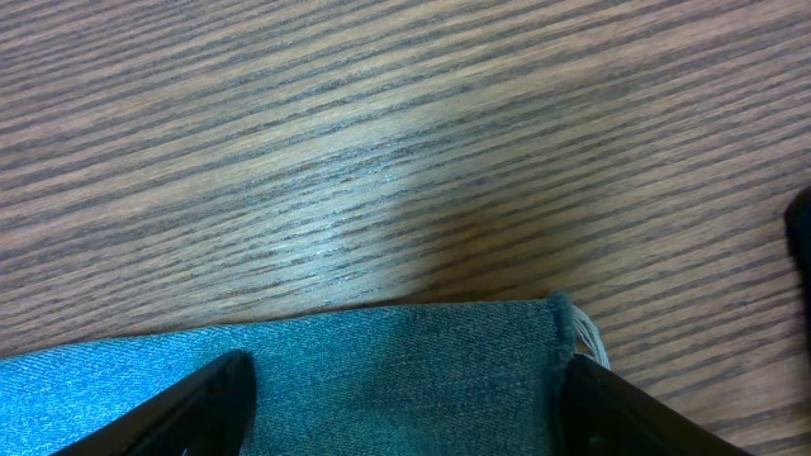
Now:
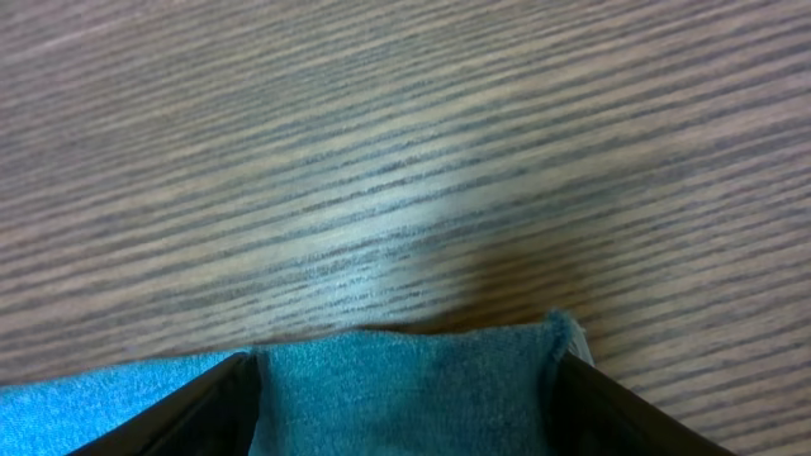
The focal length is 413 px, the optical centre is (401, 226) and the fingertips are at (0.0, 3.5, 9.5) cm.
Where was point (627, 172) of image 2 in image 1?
[573, 88]
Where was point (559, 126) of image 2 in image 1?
[505, 40]
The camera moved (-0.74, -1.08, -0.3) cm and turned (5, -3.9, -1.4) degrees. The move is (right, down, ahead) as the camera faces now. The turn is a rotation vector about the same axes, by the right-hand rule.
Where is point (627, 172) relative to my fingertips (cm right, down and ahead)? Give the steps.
Same point in image 1: (573, 88)
Lens distortion: small
With the camera's turn undone = (573, 88) rotated by (-5, 3.9, 1.4) degrees = (605, 128)
Shift in y = 128 - 172 = -44 px
Pixels from centre = 128 - 226 = -98 px
Depth = (focal length * move down - pixels from centre * move ahead) / shift = (413 * (-1.08) - (-98) * (-0.3)) / (-44) = (-446.04 - 29.4) / (-44) = -475.44 / (-44) = 10.8 cm
Right of the camera = (x - centre x) * depth / focal length = (627 - 401) * 10.8 / 413 = 5.9 cm
Down from the camera = (y - centre y) * depth / focal length = (172 - 226) * 10.8 / 413 = -1.4 cm
Offset = (right, down, depth) - fingertips = (5.9, -1.4, 10.8) - (0.0, 3.5, 9.5) = (5.9, -4.9, 1.3) cm
Would the fingertips close on that exact spot? no
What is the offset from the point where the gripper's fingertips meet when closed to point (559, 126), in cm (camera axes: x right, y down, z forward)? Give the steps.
Same point in image 1: (505, 40)
Lens distortion: small
With the camera's turn undone = (505, 40) rotated by (-5, 3.9, 1.4) degrees = (535, 82)
Shift in y = 82 - 126 = -44 px
Pixels from centre = 82 - 226 = -144 px
Depth = (focal length * move down - pixels from centre * move ahead) / shift = (413 * (-1.08) - (-144) * (-0.3)) / (-44) = (-446.04 - 43.2) / (-44) = -489.24 / (-44) = 11.1 cm
Right of the camera = (x - centre x) * depth / focal length = (559 - 401) * 11.1 / 413 = 4.2 cm
Down from the camera = (y - centre y) * depth / focal length = (126 - 226) * 11.1 / 413 = -2.7 cm
Offset = (right, down, depth) - fingertips = (4.2, -2.7, 11.1) - (0.0, 3.5, 9.5) = (4.2, -6.2, 1.6) cm
Would the fingertips close on that exact spot? no
